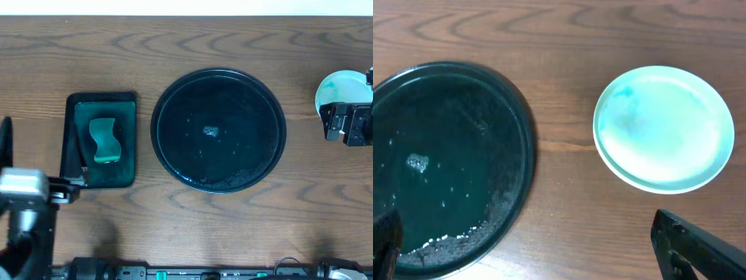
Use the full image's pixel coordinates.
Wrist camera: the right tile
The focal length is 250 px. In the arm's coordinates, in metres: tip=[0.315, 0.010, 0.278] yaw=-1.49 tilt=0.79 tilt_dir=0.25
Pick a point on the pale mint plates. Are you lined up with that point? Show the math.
Pale mint plates: pixel (663, 128)
Going straight down, the gripper lands at: (556, 230)
Error right in the picture ~ 0.163 m
Error up in the picture ~ 0.143 m
Picture right, in the arm's axes = (cos(yaw), sin(yaw)) = (cos(-1.49), sin(-1.49)) = (0.081, -0.997)
Picture up, in the arm's axes = (-sin(yaw), cos(yaw)) = (0.997, 0.081)
Move = error right * picture right + error up * picture up = 0.163 * (0.081, -0.997) + 0.143 * (0.997, 0.081) = (0.156, -0.151) m
New position = tip + move = (0.315, 0.010) + (0.156, -0.151) = (0.471, -0.141) m
Length of the move = sqrt(0.156**2 + (-0.151)**2) = 0.217 m
Lined up (within 0.02 m)? 0.217 >= 0.02, so no
